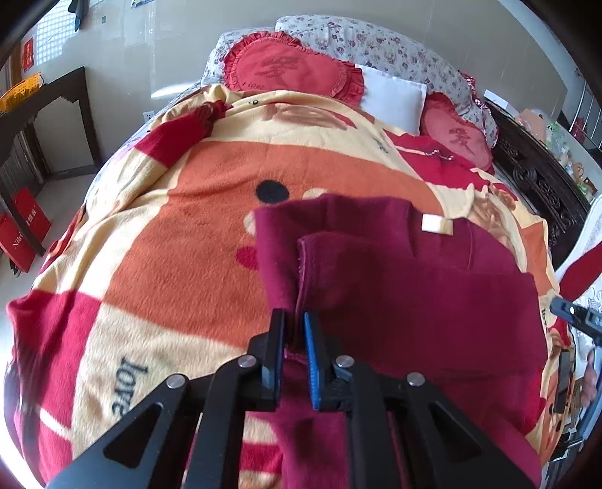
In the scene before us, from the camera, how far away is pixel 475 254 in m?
0.22

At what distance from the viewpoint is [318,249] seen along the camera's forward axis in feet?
0.48

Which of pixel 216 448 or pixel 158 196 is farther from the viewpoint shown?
pixel 158 196

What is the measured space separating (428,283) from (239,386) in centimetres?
19.5

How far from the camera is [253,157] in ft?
0.82

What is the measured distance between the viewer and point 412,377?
0.217 ft

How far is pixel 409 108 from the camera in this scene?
57.4 cm

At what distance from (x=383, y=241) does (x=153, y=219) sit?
23.4cm

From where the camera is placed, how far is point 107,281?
0.515 feet

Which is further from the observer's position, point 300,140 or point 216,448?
point 300,140

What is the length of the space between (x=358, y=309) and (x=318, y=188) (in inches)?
5.46

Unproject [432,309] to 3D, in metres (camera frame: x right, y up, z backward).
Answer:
(0.130, -0.048, -0.179)

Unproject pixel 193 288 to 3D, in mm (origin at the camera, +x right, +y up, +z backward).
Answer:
(-81, -26, -177)

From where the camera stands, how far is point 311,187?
23.9cm

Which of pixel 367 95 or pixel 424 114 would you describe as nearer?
pixel 367 95

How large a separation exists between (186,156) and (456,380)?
0.38 m

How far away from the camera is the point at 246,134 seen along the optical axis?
28.1cm

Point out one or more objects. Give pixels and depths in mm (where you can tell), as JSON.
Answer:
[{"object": "dark wooden table", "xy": [45, 98]}, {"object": "white pillow", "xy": [391, 98], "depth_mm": 553}, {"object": "patterned blanket", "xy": [169, 245], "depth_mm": 191}, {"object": "maroon sweater", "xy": [414, 301], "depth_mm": 180}]
